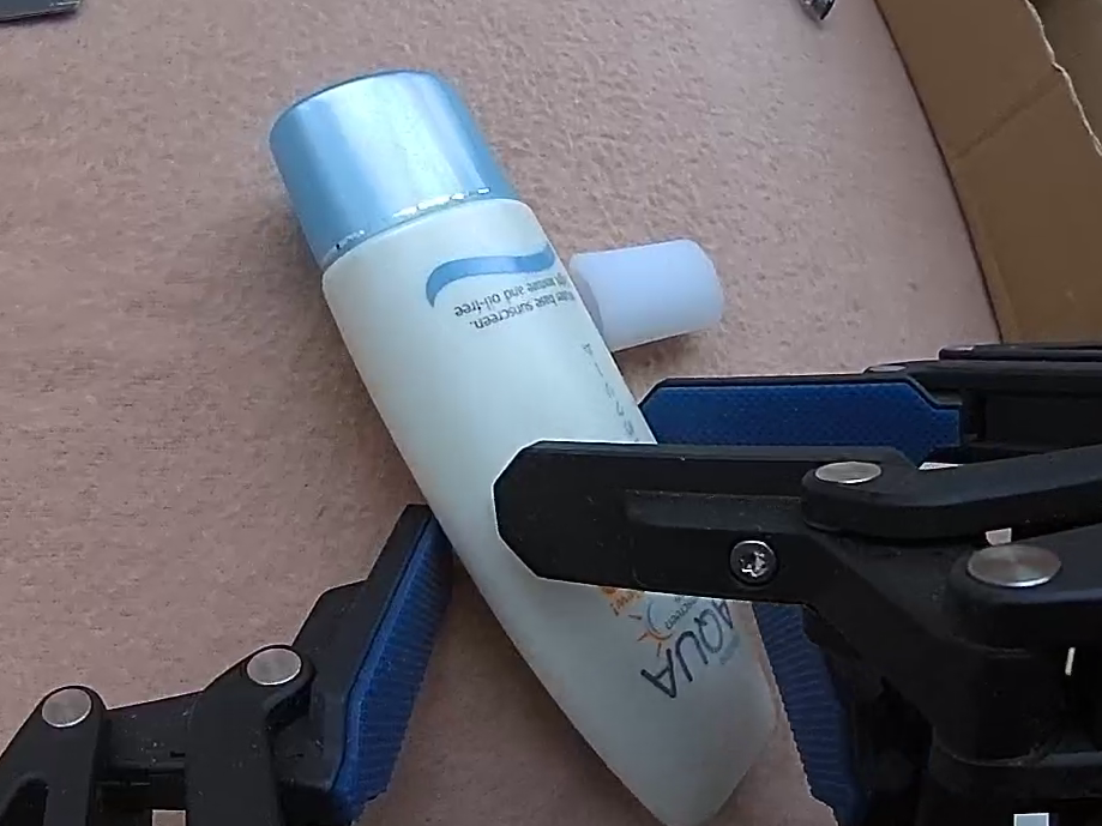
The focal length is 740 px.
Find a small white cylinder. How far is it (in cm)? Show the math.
Position in the image: (660, 291)
Opposite edges: (637, 246), (661, 341)
Size in pixels = √((661 − 637)² + (341 − 246)²) = 98 px
Actual size ≈ 2.1 cm
Distance = focal length × actual size ÷ size in pixels = 740 × 2.1 ÷ 98 = 15.9 cm
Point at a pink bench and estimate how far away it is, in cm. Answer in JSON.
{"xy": [0, 351], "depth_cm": 9.8}
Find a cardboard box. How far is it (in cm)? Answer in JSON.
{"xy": [1019, 88], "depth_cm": 21.8}
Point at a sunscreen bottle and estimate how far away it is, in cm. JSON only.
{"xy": [504, 423], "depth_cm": 10.6}
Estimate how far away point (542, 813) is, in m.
0.116
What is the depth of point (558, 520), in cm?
9.4
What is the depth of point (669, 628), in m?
0.108
